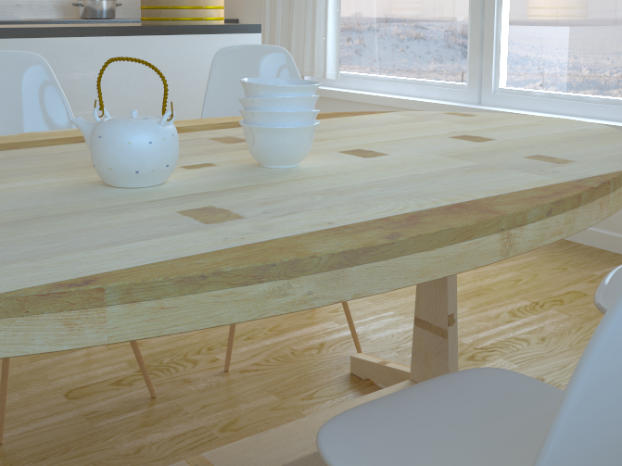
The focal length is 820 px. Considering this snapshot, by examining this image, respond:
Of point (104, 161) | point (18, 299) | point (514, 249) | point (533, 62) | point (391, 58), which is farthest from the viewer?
point (391, 58)

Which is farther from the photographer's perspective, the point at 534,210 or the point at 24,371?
the point at 24,371

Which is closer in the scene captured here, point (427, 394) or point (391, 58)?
point (427, 394)

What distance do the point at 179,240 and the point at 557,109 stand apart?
119 inches

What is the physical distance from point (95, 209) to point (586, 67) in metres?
2.93

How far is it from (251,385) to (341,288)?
4.40 ft

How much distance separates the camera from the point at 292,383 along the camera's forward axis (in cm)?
232

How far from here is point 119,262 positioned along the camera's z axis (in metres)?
0.95

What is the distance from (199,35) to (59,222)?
2.42 metres

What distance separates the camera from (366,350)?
99.8 inches

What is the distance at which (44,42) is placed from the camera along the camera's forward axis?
3.00 m

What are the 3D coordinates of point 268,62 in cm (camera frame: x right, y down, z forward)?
(-14, -57, 269)

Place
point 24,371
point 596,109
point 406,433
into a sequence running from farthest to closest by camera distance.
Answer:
point 596,109, point 24,371, point 406,433

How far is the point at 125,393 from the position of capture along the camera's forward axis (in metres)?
2.24

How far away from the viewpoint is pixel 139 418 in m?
2.12

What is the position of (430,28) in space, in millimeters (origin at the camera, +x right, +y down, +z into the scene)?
(635, -1081, 4273)

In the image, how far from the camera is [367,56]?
15.4 feet

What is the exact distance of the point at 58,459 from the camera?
1.93 meters

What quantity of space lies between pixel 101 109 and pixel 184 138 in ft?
1.58

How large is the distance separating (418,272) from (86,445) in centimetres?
121

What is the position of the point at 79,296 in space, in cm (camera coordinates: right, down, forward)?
(-24, 7, 87)

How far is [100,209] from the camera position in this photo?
1191 mm
